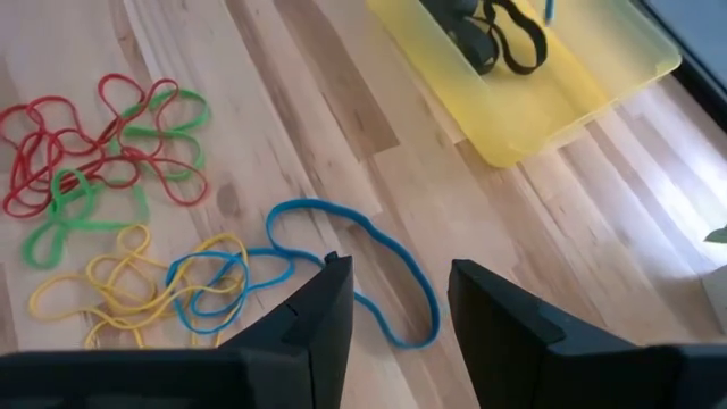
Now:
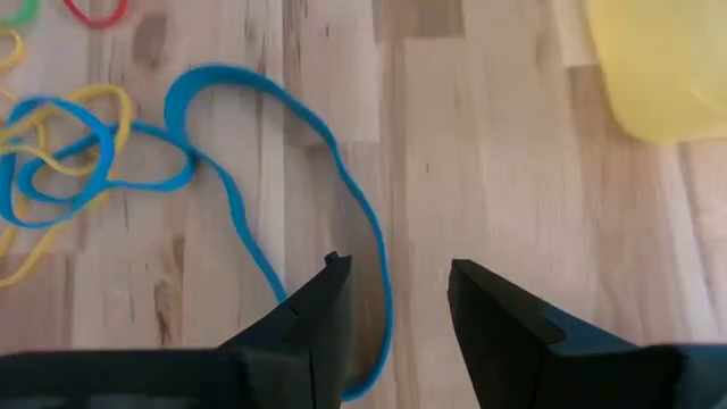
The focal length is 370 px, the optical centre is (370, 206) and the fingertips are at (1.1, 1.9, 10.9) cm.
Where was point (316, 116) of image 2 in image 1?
[348, 208]
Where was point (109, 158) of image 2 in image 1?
[245, 272]
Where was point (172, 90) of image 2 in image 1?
[267, 221]
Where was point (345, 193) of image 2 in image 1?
[378, 245]
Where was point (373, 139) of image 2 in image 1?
[378, 210]
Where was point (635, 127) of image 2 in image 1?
[496, 163]
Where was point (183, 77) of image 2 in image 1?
[268, 215]
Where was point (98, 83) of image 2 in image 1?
[208, 236]
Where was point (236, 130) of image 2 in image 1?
[303, 232]
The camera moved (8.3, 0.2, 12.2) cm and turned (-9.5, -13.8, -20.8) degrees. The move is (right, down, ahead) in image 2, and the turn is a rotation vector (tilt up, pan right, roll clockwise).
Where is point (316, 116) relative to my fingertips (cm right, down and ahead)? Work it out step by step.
Same point in image 1: (348, 208)
Lens distortion: small
Without the rotation = (348, 208) rotated by (9.5, 13.8, 20.8) degrees = (449, 155)
Shift in x = 449 - 316 = 133 px
Pixels from centre = 449 - 370 = 79 px
Depth = (focal length * move right - pixels from centre * move ahead) / shift = (370 * 8.3 - 79 * 12.2) / 133 = (3071 - 963.8) / 133 = 2107.2 / 133 = 15.8 cm
Right of the camera = (x - centre x) * depth / focal length = (316 - 370) * 15.8 / 370 = -2.3 cm
Down from the camera = (y - centre y) * depth / focal length = (116 - 206) * 15.8 / 370 = -3.8 cm
From the fingertips = (right, down, depth) - fingertips = (-2.3, -3.8, 15.8) - (1.1, 1.9, 10.9) = (-3.4, -5.7, 4.9) cm
Between the fingers? no
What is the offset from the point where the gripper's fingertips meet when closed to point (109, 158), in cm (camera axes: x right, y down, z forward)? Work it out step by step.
Same point in image 1: (245, 272)
Lens distortion: small
Without the rotation = (245, 272) rotated by (9.5, 13.8, 20.8) degrees = (334, 179)
Shift in x = 334 - 109 = 225 px
Pixels from centre = 334 - 370 = -36 px
Depth = (focal length * move right - pixels from centre * move ahead) / shift = (370 * 8.3 - (-36) * 12.2) / 225 = (3071 - (-439.2)) / 225 = 3510.2 / 225 = 15.6 cm
Right of the camera ~ -11.2 cm
Down from the camera ~ -2.1 cm
From the fingertips = (right, down, depth) - fingertips = (-11.2, -2.1, 15.6) - (1.1, 1.9, 10.9) = (-12.3, -4.0, 4.7) cm
Between the fingers? no
